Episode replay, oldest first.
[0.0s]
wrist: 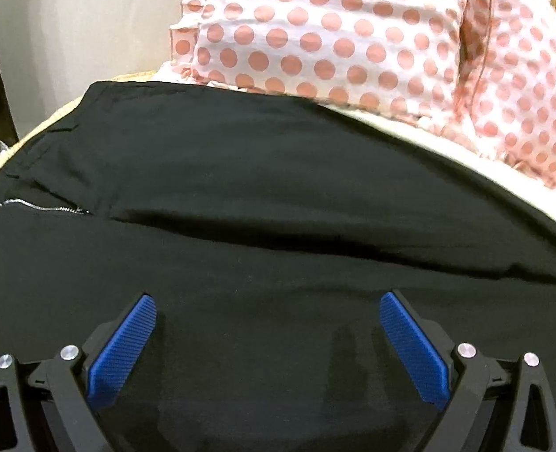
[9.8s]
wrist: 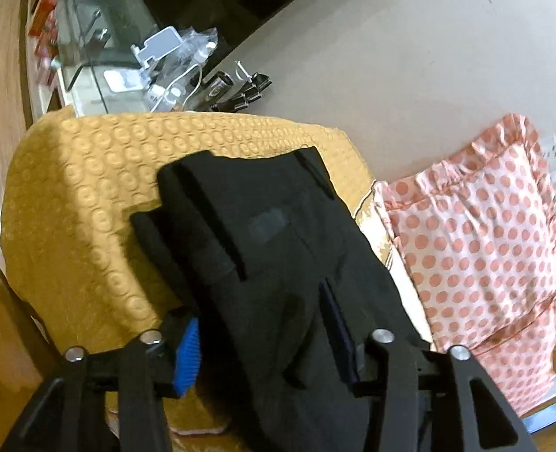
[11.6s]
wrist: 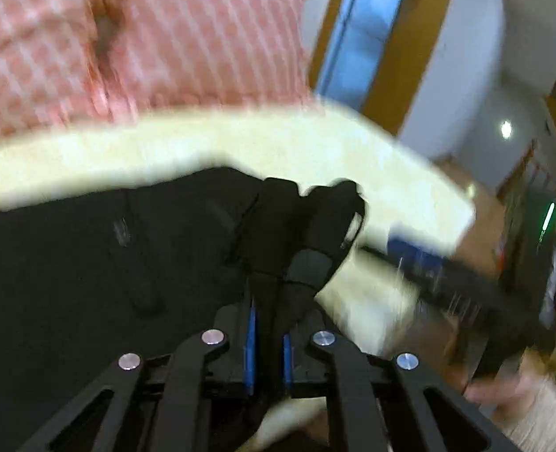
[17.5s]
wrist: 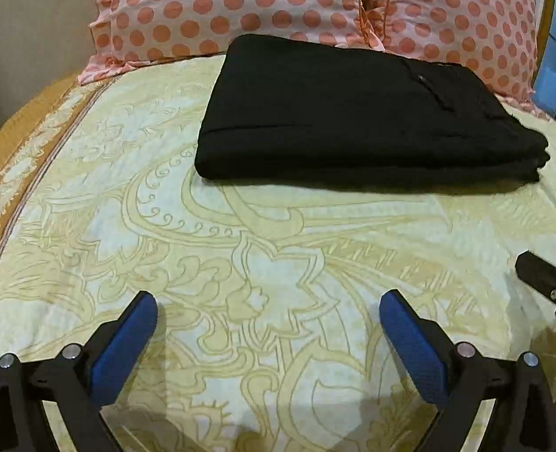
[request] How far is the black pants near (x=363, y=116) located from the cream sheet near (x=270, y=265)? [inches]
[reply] 5.2 in.
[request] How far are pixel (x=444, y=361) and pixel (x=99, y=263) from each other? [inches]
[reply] 6.4 in.
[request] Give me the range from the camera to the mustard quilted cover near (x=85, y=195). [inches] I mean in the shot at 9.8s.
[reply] 3.7 in.
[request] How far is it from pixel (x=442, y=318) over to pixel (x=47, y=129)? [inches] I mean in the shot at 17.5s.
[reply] 16.7 in.
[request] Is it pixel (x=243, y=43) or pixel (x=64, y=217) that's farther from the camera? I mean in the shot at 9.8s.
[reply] Pixel (x=243, y=43).
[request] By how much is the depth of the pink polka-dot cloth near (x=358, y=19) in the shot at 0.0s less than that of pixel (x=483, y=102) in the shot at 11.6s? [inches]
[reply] 95.0 in.
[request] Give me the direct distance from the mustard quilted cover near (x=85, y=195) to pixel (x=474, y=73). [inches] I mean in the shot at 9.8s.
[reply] 29.1 in.
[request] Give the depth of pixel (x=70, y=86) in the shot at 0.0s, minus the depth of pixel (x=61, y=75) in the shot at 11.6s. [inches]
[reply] 8.1 in.
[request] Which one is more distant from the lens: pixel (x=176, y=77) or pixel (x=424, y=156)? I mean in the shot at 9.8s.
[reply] Pixel (x=424, y=156).
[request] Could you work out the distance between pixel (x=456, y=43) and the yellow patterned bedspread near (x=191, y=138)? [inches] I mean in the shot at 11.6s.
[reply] 83.2 in.
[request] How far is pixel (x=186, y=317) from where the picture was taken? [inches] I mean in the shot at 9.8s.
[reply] 3.6 in.
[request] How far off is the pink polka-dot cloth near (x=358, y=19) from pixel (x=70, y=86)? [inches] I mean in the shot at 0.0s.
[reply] 26.6 in.
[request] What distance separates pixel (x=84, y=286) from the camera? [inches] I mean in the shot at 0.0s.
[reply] 4.8 in.
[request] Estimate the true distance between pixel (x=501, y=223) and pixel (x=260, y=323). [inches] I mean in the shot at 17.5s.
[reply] 7.4 in.
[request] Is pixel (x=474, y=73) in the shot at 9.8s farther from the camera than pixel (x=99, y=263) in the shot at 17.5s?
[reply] Yes.
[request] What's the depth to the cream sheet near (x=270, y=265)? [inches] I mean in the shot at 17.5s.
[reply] 5.2 in.
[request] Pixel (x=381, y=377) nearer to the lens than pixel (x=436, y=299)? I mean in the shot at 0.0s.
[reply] Yes.
